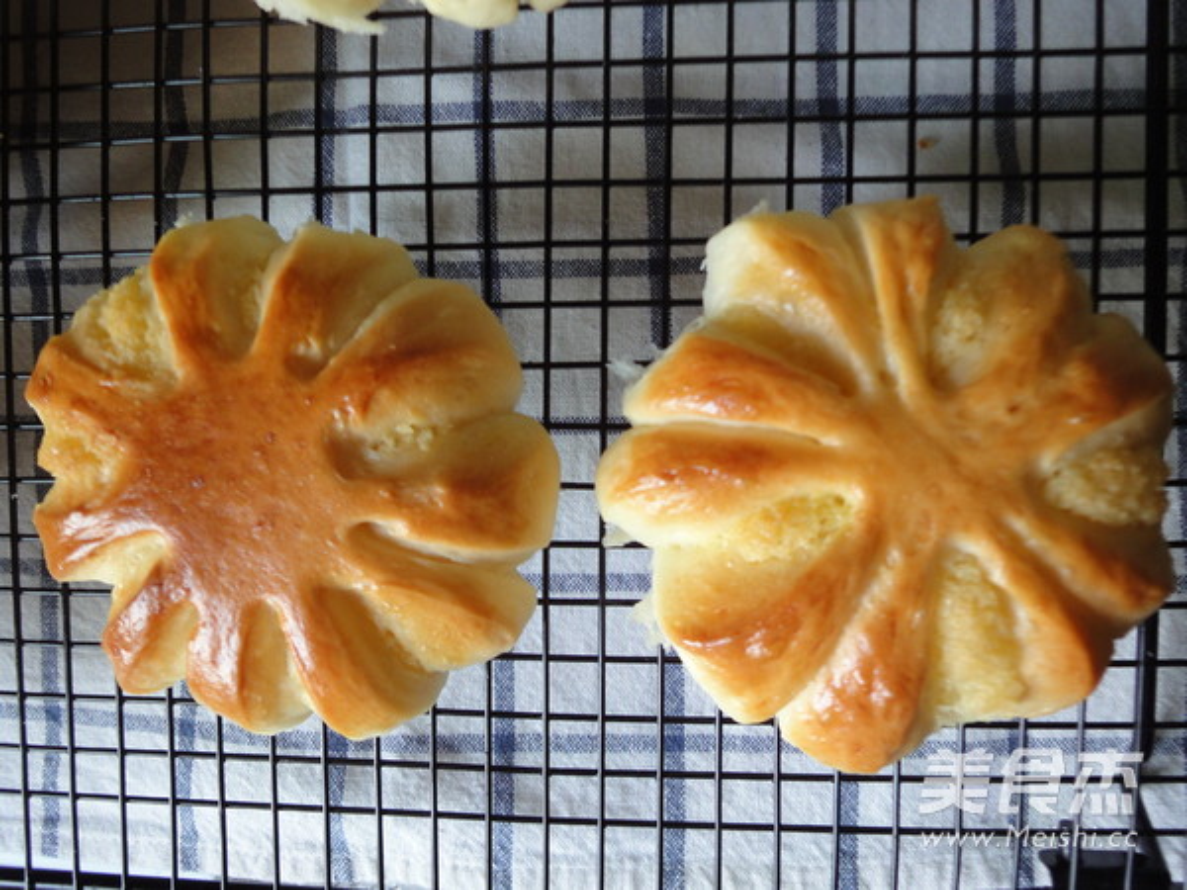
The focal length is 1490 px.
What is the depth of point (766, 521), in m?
0.269
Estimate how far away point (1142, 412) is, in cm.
26.7
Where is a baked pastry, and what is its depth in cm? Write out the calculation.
Pixel: (895, 479)
Edge pixels: (602, 463), (1160, 495)
Apparent size = √((1160 − 602)² + (495 − 463)²) = 559 px
True size ≈ 10.0 cm
Distance from the camera = focal length × true size ÷ apparent size = 1490 × 10.0 ÷ 559 = 26.7 cm
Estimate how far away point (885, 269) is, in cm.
26.6
